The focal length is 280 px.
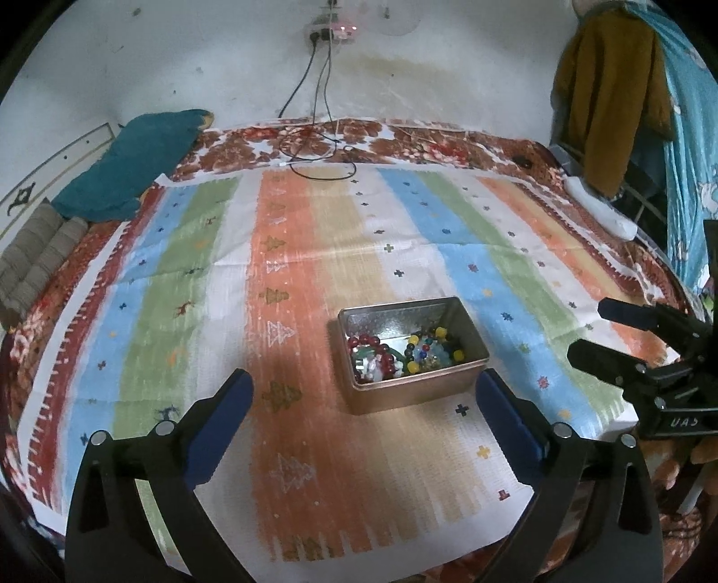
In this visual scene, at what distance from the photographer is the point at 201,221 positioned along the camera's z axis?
1.596ft

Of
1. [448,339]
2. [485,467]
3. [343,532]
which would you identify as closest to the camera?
[343,532]

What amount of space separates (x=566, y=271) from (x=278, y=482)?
64.3cm

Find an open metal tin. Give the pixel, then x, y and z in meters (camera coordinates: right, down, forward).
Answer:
(418,397), at (0.055, 0.103, 0.264)

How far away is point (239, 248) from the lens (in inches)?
17.00

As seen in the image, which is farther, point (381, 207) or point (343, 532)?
point (381, 207)

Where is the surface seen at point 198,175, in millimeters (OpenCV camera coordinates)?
(-488, -356, 652)

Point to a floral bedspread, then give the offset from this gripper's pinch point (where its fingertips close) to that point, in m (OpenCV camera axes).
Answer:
[404,144], offset (0.147, -0.582, 0.750)

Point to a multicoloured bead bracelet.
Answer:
[431,348]

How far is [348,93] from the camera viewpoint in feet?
2.802

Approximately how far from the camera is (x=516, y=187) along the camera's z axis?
81.9 centimetres

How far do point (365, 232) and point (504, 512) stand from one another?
1.544ft

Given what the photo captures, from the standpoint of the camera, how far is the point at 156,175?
0.572 m

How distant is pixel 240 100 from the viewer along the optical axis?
78.2 centimetres

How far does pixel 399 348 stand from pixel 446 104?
43.48 inches

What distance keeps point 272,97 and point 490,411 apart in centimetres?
114.3

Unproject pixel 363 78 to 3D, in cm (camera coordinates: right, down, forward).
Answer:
(0.0, -83.0, 81.4)

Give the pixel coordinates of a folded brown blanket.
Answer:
[32,260]

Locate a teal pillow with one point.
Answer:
(135, 171)

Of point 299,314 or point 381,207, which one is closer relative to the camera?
point 299,314

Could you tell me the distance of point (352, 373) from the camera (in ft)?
0.763

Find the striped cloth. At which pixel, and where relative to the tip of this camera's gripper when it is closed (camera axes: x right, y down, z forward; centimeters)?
[292, 269], offset (-10.8, -7.5, 27.9)

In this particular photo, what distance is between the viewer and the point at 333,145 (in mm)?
815
